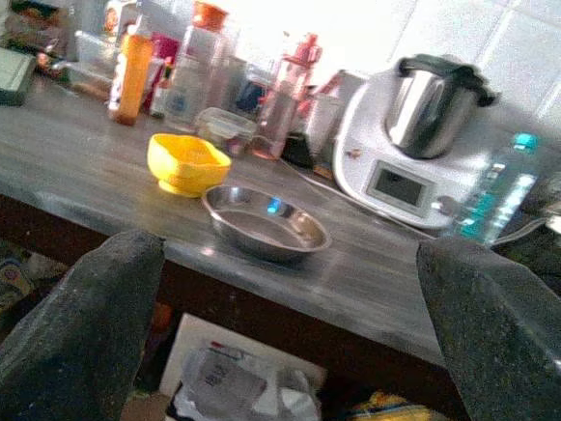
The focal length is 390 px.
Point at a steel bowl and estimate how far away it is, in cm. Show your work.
Pixel: (266, 226)
Edges: (204, 195), (317, 251)
Span in the image = √((317 − 204)² + (251 − 195)²) = 126 px
Actual span ≈ 14.6 cm
Depth = focal length × actual span / span in the image = 390 × 14.6 / 126 = 45.2 cm
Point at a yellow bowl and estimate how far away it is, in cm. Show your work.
Pixel: (188, 166)
Edges: (147, 156), (225, 175)
Span in the image = √((225 − 147)² + (175 − 156)²) = 80 px
Actual span ≈ 9.9 cm
Depth = focal length × actual span / span in the image = 390 × 9.9 / 80 = 48.3 cm
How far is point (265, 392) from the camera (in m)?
0.853
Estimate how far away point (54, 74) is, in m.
0.821
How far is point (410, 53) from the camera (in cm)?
92.8
